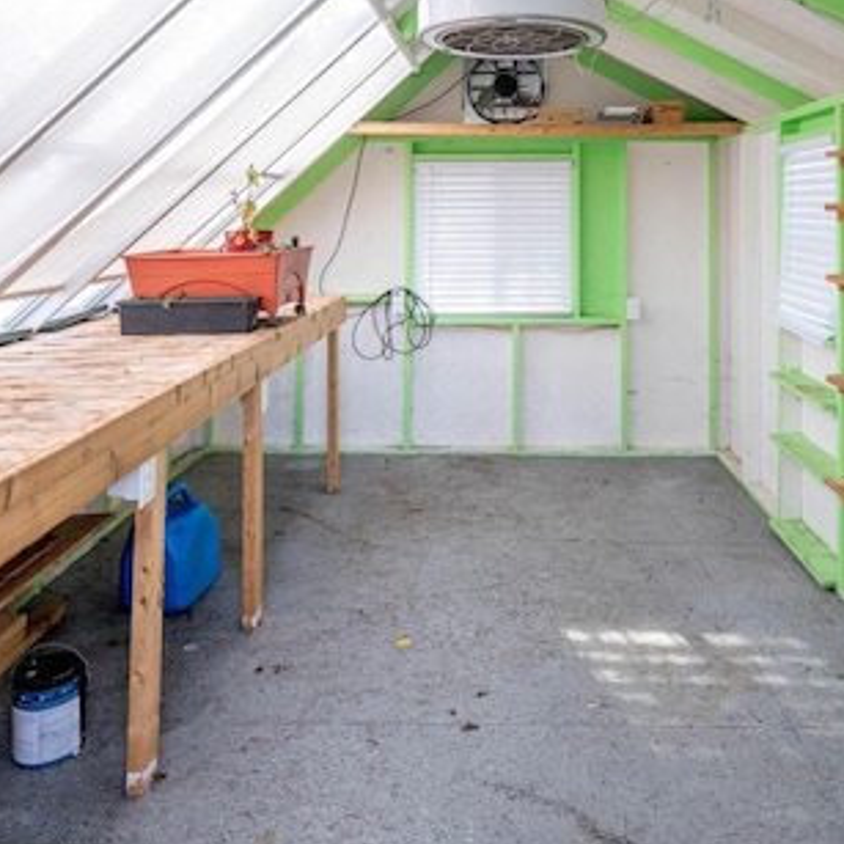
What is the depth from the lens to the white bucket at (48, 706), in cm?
206.2
